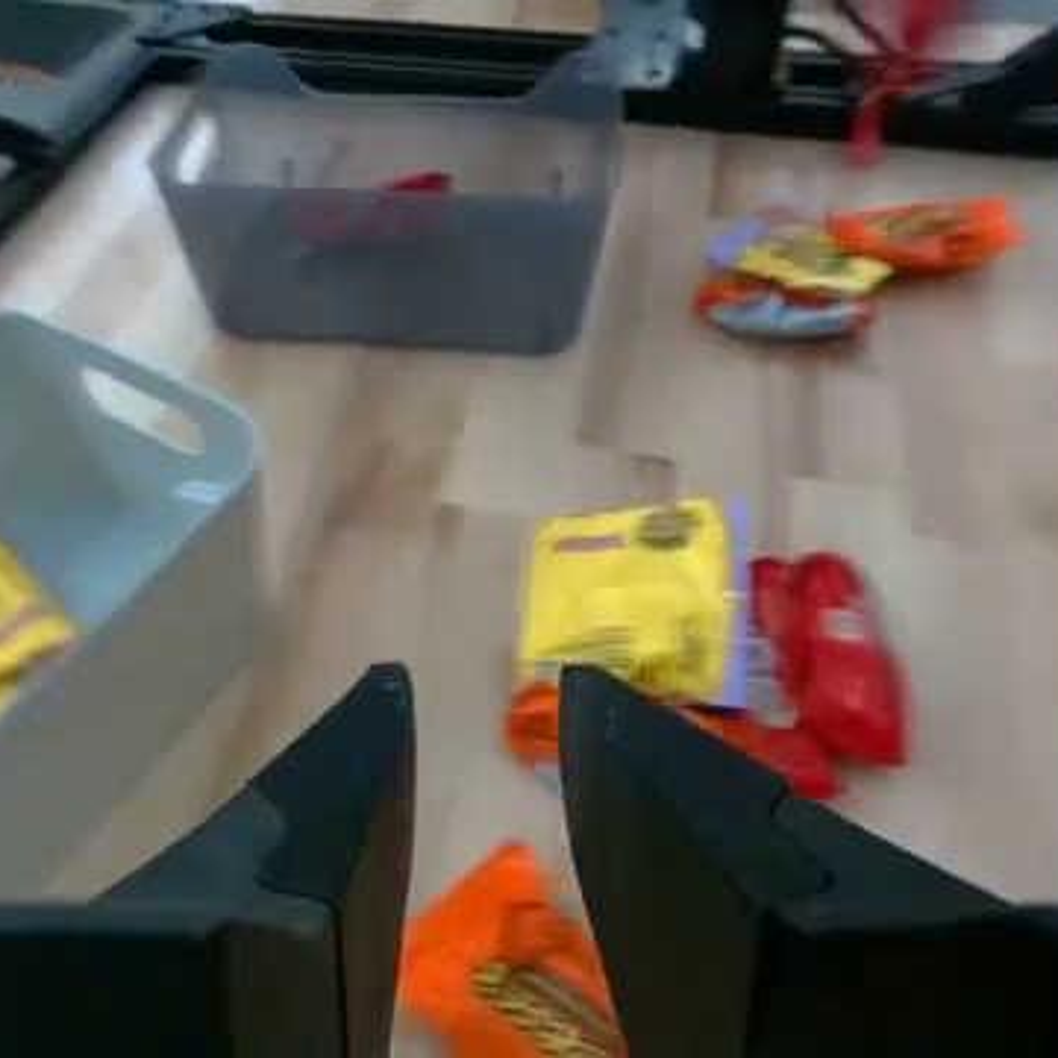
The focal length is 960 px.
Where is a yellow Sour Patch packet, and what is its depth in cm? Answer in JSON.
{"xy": [633, 592], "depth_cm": 31.6}
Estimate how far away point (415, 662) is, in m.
0.33
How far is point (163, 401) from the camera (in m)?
0.31
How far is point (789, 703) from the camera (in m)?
0.29
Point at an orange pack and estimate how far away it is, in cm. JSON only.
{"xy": [933, 236], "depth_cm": 45.1}
